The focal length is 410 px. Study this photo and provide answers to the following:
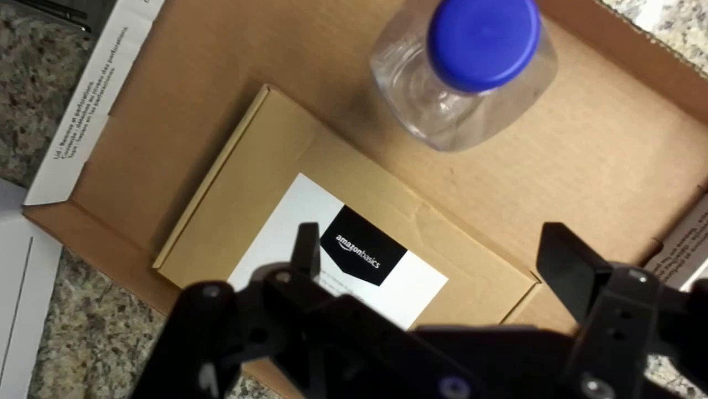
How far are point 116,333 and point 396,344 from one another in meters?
0.36

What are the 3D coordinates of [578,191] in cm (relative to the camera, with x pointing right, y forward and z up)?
(15.6, 28.6, 0.6)

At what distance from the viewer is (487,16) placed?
10.9 cm

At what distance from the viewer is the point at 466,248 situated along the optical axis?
0.907ft

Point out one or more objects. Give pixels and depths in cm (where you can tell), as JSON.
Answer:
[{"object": "shallow cardboard tray", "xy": [581, 161], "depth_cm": 28.2}, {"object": "clear plastic bottle", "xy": [464, 77]}]

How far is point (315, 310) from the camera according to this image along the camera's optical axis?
9.4 cm

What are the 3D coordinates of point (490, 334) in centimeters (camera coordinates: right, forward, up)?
(3.2, 9.5, -3.2)

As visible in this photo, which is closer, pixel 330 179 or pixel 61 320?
pixel 330 179

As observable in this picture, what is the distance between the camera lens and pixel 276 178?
0.28 metres

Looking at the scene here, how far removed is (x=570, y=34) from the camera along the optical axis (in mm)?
268

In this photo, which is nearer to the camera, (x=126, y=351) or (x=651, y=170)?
(x=651, y=170)

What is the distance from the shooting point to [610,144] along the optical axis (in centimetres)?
27.8

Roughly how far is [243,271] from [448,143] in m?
0.19

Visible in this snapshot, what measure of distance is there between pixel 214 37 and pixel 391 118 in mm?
143

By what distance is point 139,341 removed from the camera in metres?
0.35

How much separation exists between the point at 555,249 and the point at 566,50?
183mm

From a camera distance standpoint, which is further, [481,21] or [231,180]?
[231,180]

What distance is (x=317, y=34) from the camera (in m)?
0.29
